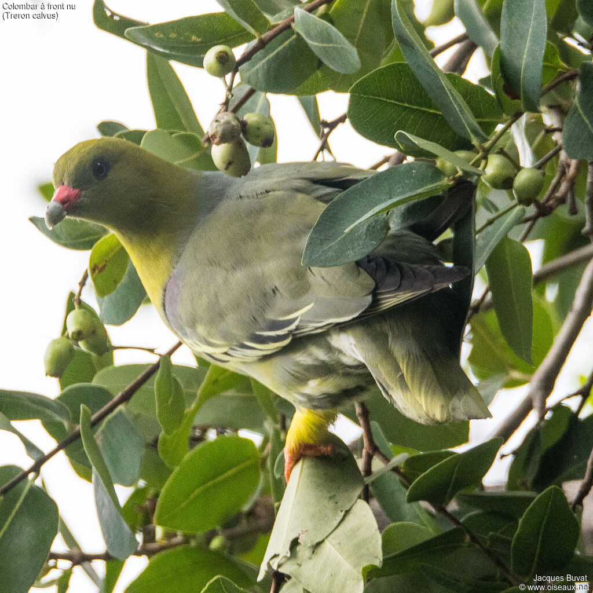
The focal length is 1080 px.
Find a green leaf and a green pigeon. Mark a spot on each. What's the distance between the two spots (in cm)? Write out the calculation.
Green leaf: pixel (413, 108), depth ≈ 46.1 cm
Green pigeon: pixel (271, 289), depth ≈ 51.7 cm
Difference in the image plane ≈ 9.8 cm
Depth difference = 51.7 − 46.1 = 5.6 cm
Straight-line distance = √(difference in the image plane² + depth difference²) = √(9.8² + 5.6²) = 11.3 cm
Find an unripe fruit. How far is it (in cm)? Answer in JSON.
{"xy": [231, 157], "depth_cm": 49.4}
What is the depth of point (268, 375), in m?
0.54
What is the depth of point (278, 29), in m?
0.48
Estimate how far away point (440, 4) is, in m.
0.56
